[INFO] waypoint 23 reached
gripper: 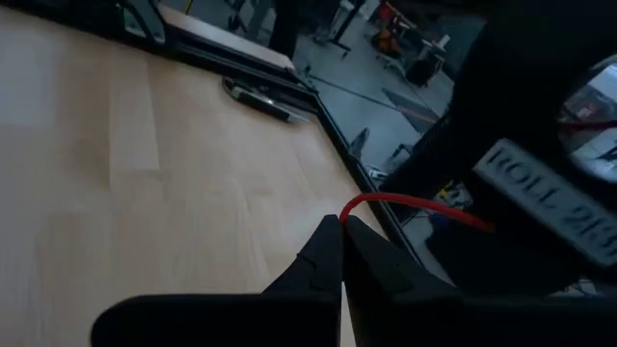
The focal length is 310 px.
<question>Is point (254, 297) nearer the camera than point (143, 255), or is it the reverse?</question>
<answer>point (254, 297)</answer>
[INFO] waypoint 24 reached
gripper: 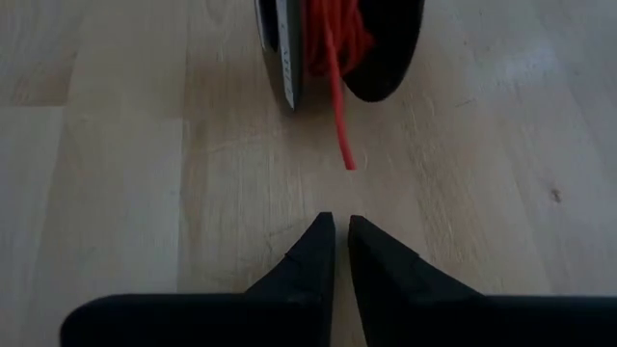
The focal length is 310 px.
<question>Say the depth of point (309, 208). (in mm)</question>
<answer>112 millimetres</answer>
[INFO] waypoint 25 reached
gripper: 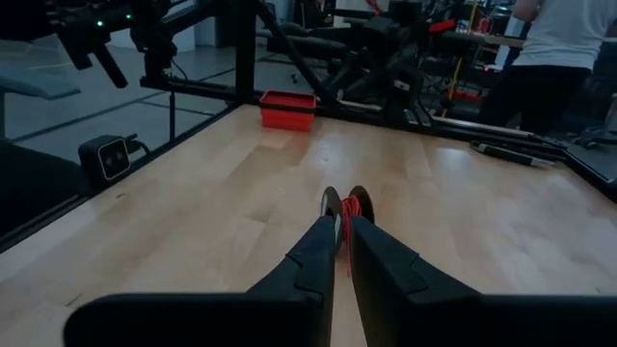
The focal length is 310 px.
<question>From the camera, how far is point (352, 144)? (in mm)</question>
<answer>606 millimetres</answer>
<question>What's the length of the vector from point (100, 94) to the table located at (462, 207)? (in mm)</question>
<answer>3612 millimetres</answer>
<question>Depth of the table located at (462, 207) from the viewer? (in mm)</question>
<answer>441 millimetres</answer>
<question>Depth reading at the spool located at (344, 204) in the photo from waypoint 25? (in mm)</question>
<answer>302 millimetres</answer>
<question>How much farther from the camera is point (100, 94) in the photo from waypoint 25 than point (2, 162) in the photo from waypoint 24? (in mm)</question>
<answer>2980 millimetres</answer>
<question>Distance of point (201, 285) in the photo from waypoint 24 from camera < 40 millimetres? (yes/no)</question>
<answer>no</answer>
